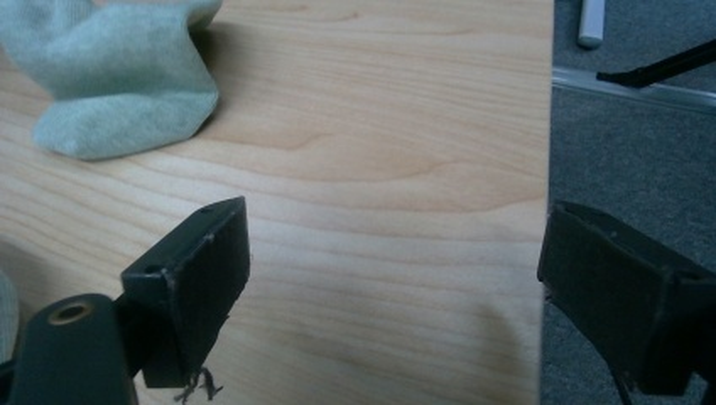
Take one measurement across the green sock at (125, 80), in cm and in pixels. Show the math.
True size ≈ 7.2 cm
Endpoints: (34, 80), (213, 80)
Size in pixels = 213 − 34 = 179 px
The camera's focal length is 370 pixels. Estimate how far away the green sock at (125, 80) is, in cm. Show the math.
Distance = focal length × true size / size in pixels = 370 × 7.2 / 179 = 14.9 cm
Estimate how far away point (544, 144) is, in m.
0.154
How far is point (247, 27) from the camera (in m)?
0.209
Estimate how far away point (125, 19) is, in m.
0.140
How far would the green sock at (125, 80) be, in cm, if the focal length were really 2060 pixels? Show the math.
Distance = focal length × true size / size in pixels = 2060 × 7.2 / 179 = 82.9 cm
